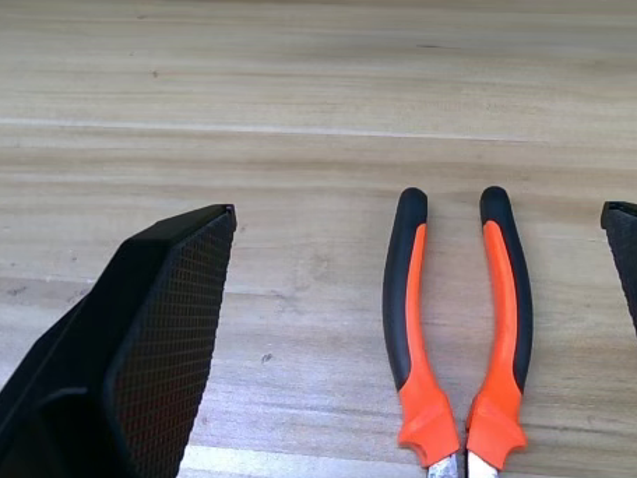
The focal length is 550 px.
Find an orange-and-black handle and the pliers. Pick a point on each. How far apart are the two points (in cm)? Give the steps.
Orange-and-black handle: at (429, 428), depth ~ 17.3 cm
Pliers: at (498, 435), depth ~ 17.1 cm
Gap in the image plane ~ 2.1 cm
Depth gap = 17.3 - 17.1 = 0.2 cm
Straight-line distance = sqrt(gap in the image plane**2 + depth gap**2) = sqrt(2.1**2 + 0.2**2) = 2.1 cm
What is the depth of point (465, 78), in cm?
28.2
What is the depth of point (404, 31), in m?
0.30
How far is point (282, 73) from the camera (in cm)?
28.9
